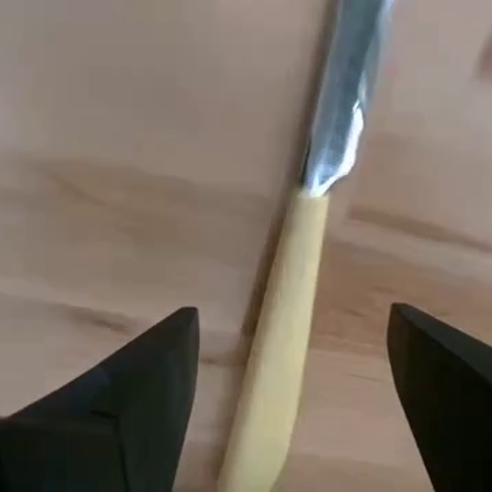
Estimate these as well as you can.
the yellow-handled knife @ <276, 342> relative offset (hand frame) = Left 0.2 centimetres, down 2.0 centimetres, forward 2.2 centimetres.
